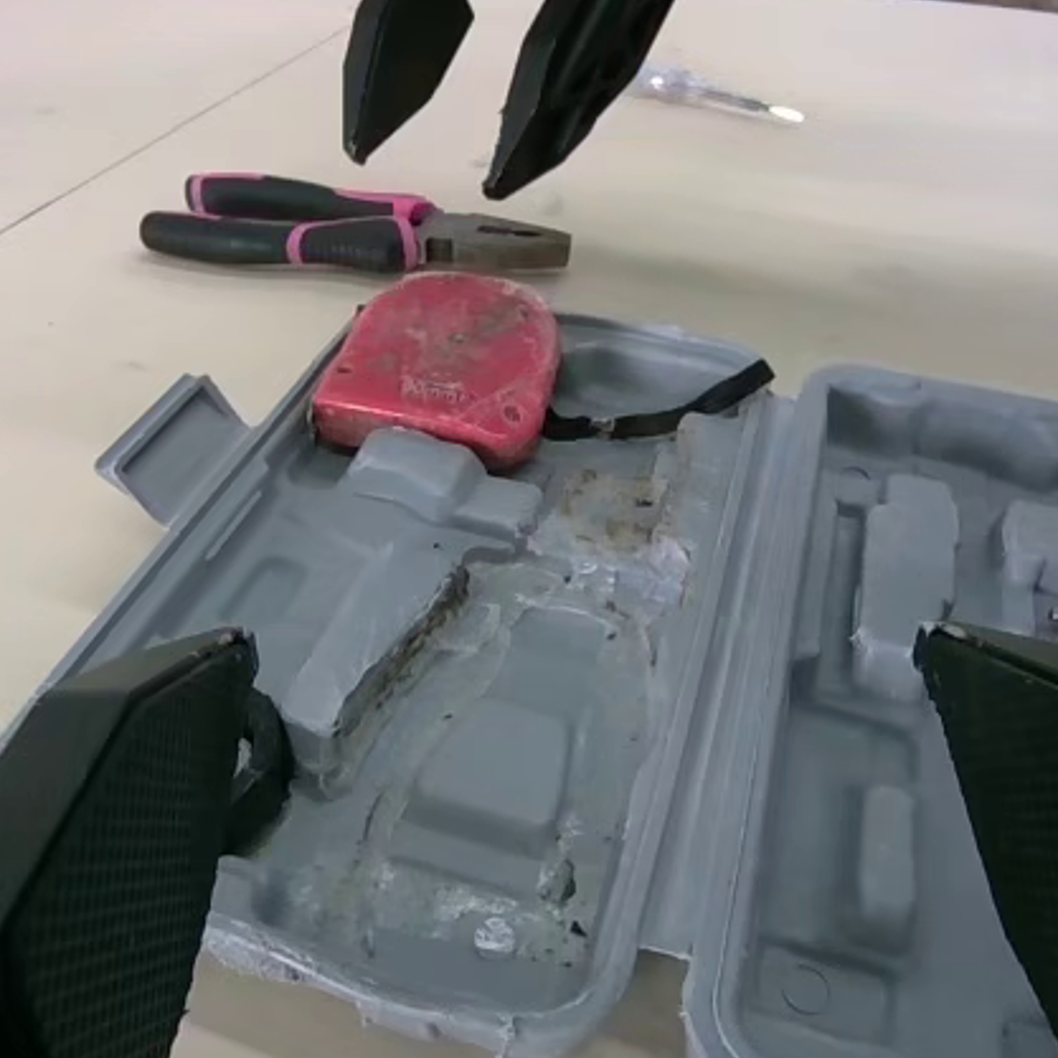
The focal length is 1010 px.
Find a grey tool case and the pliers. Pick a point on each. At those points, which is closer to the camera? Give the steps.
Grey tool case: at (607, 714), depth ≈ 20.2 cm
Pliers: at (247, 219), depth ≈ 36.4 cm
Depths: 20.2 < 36.4
Answer: grey tool case
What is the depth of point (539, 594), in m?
0.228
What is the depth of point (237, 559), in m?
0.230
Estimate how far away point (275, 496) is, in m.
0.249
